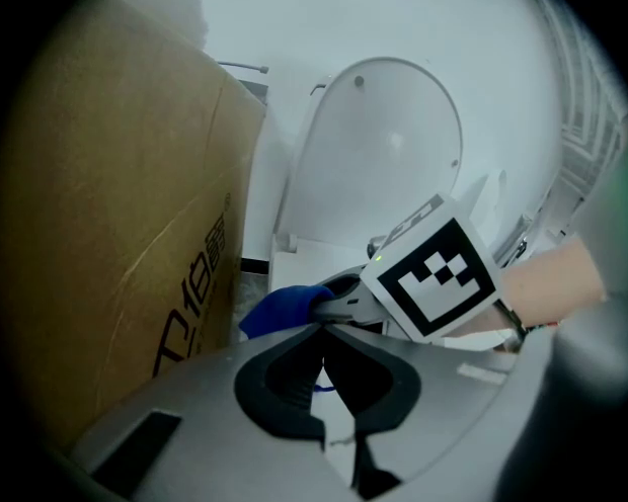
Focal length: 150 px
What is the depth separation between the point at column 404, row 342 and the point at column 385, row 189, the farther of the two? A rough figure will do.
201mm
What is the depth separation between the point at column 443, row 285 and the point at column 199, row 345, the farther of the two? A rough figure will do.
105mm
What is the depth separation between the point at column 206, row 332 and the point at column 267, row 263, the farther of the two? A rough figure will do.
506mm
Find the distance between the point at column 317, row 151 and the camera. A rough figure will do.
209mm
